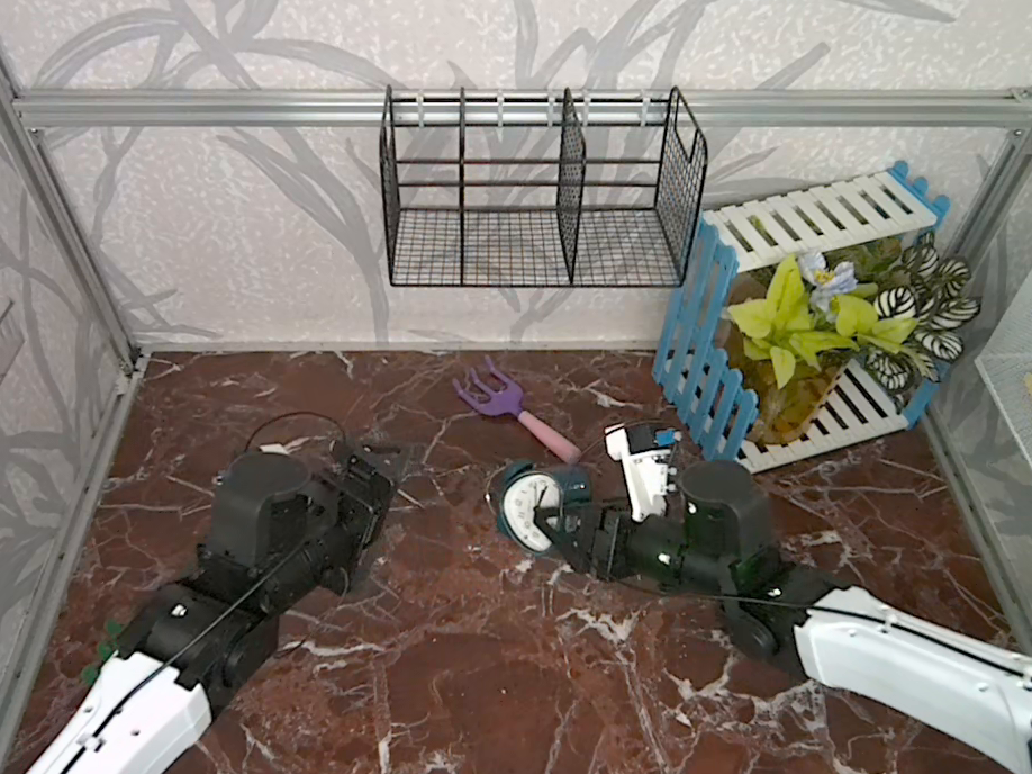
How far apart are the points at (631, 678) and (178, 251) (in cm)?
80.9
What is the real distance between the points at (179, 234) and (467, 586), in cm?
60.8
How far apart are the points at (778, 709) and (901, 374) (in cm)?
38.2
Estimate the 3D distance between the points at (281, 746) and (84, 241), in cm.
70.2
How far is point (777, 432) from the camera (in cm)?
110.3
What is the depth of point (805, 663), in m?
0.614
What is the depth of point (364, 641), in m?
0.941
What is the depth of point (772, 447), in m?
1.099
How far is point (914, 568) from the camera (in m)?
1.005
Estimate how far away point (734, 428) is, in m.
1.009
